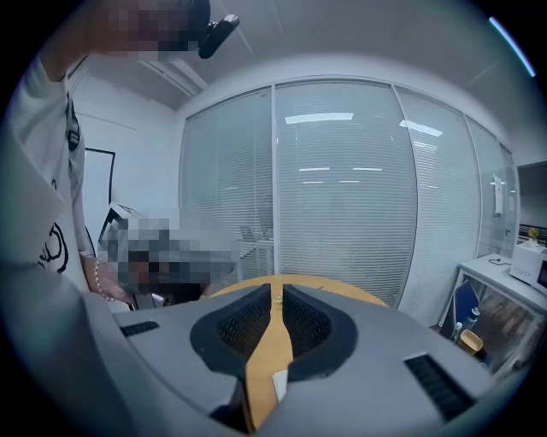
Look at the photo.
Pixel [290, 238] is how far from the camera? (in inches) 38.7in
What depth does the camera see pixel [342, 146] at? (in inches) 32.6in
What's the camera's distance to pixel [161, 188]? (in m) 1.282m
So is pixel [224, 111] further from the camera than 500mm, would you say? Yep
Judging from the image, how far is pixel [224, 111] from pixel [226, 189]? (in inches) 34.1in
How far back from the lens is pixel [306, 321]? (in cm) 7.1cm
